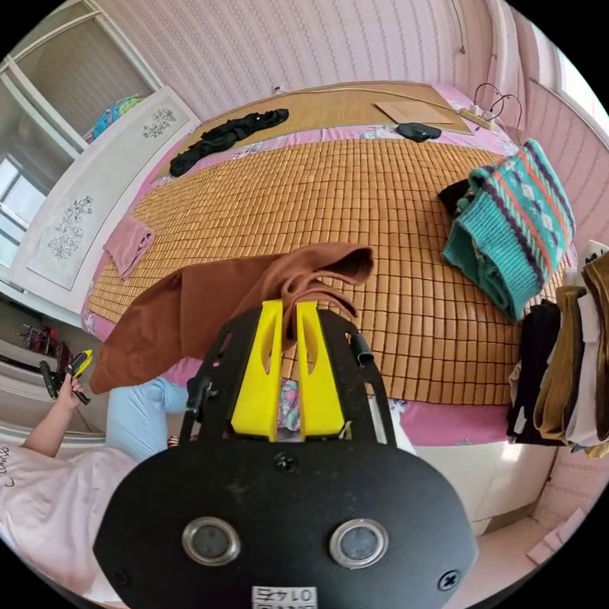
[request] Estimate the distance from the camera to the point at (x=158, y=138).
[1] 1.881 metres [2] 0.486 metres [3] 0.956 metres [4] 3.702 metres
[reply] [3] 0.956 metres
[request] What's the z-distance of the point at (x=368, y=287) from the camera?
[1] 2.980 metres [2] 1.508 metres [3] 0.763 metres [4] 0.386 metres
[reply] [4] 0.386 metres
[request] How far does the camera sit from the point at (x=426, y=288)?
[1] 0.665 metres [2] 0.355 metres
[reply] [2] 0.355 metres
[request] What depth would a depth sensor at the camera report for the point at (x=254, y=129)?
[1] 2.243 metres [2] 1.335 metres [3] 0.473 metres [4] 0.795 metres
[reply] [4] 0.795 metres
